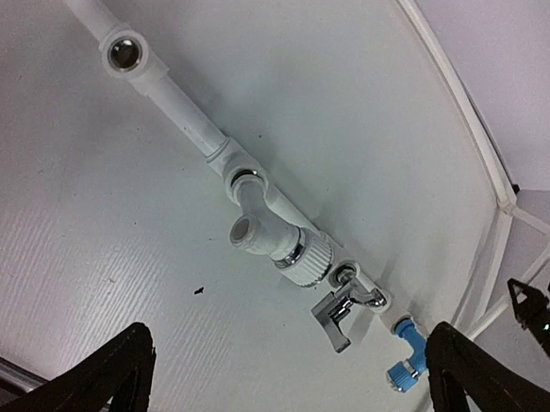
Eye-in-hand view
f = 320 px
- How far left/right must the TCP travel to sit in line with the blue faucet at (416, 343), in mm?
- Estimate: 157 millimeters to the right.
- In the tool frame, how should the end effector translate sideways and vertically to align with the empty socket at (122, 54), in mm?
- To line the gripper up with the empty socket at (122, 54) in its own frame, it should move 130 millimeters to the left and 84 millimeters up.
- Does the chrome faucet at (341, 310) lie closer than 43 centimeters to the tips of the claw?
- Yes
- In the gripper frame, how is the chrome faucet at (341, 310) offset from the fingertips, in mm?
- The gripper should go 46 millimeters to the right, 155 millimeters down and 149 millimeters forward.
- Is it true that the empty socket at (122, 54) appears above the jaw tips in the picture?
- Yes.
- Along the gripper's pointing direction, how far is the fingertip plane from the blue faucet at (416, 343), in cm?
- 16.8 centimeters ahead.
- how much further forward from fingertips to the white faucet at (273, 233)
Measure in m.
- Estimated 0.093 meters.
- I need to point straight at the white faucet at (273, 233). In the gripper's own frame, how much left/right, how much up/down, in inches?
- To center the white faucet at (273, 233) on the tool axis, the gripper moves 0.5 inches to the left and 0.9 inches down.
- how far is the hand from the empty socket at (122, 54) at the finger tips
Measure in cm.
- The gap is 22.6 centimeters.
